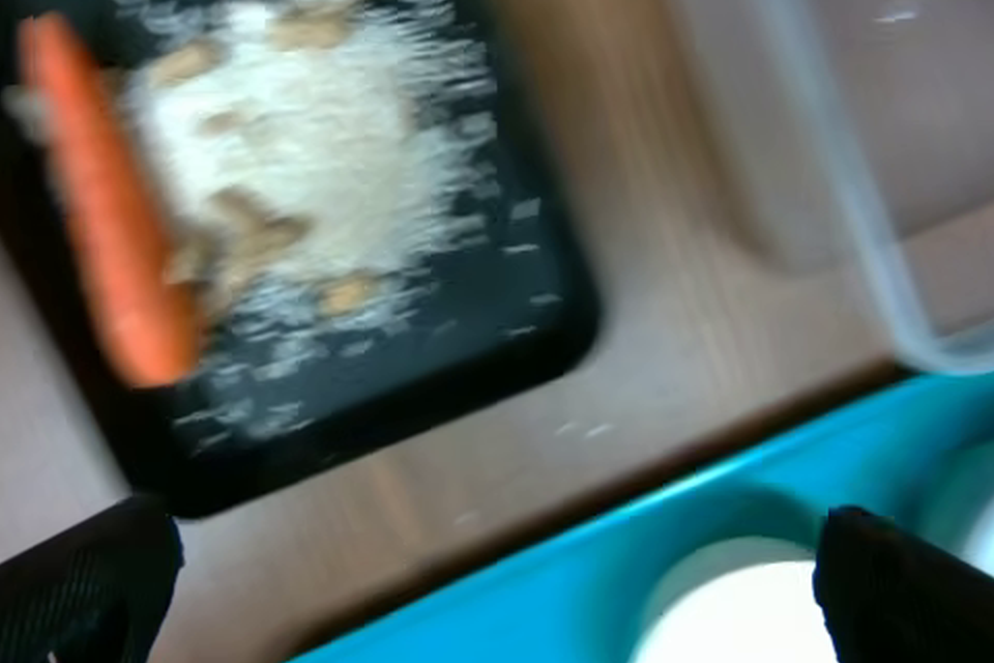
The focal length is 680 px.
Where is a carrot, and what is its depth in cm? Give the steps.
Position in the image: (106, 231)
Endpoints: (37, 16), (170, 385)
Span in the image = √((170 - 37)² + (385 - 16)²) = 392 px
Real span ≈ 13.7 cm
Depth = focal length × real span / span in the image = 680 × 13.7 / 392 = 23.8 cm
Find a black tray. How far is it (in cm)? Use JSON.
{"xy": [518, 334], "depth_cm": 27.0}
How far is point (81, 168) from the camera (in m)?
0.234
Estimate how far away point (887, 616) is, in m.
0.079
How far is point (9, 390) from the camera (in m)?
0.271
